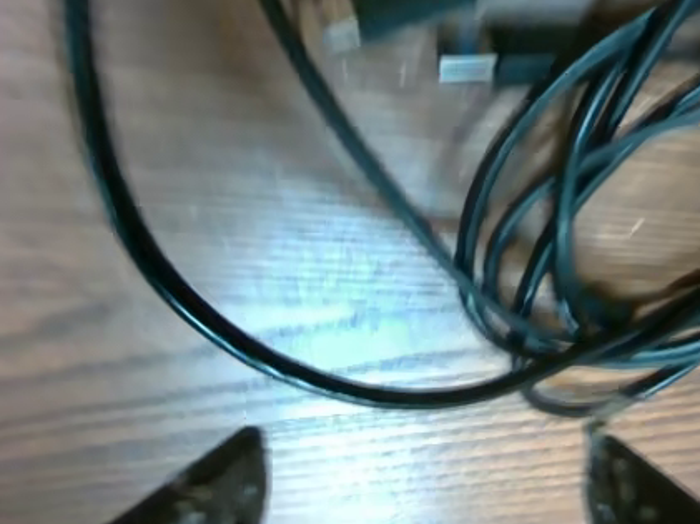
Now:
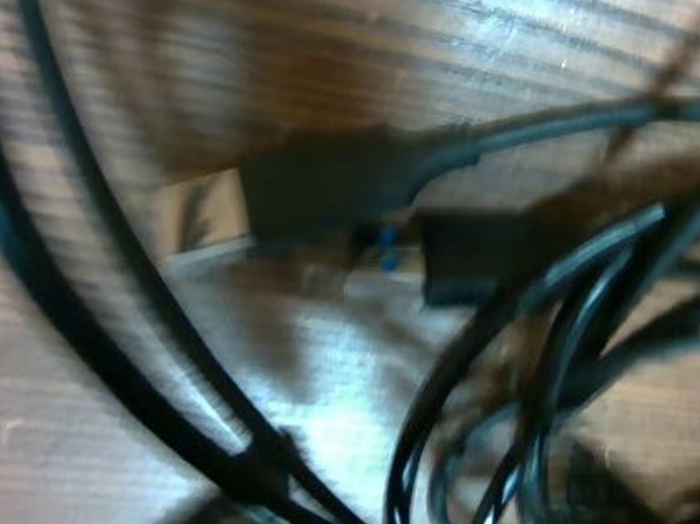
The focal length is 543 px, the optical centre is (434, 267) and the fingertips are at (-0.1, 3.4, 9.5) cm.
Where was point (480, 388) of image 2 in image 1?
[525, 168]
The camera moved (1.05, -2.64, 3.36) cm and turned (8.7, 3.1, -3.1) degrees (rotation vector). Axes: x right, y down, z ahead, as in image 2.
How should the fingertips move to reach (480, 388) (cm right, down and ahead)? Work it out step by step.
In image 1: (525, 168)
Lens distortion: small
Corrected for the turn = (525, 168) rotated by (-8.7, -3.1, 3.1) degrees = (497, 256)
Shift in y = 256 - 388 = -132 px
Pixels from centre = 256 - 267 = -11 px
Depth = (focal length * move down - pixels from centre * move ahead) / shift = (543 * (-2.64) - (-11) * 3.36) / (-132) = (-1433.52 - (-36.96)) / (-132) = -1396.56 / (-132) = 10.6 cm
Right of the camera = (x - centre x) * depth / focal length = (480 - 434) * 10.6 / 543 = 0.9 cm
Down from the camera = (y - centre y) * depth / focal length = (388 - 267) * 10.6 / 543 = 2.4 cm
Offset = (right, down, depth) - fingertips = (0.9, 2.4, 10.6) - (-0.1, 3.4, 9.5) = (1.0, -1.0, 1.1) cm
Between the fingers? maybe
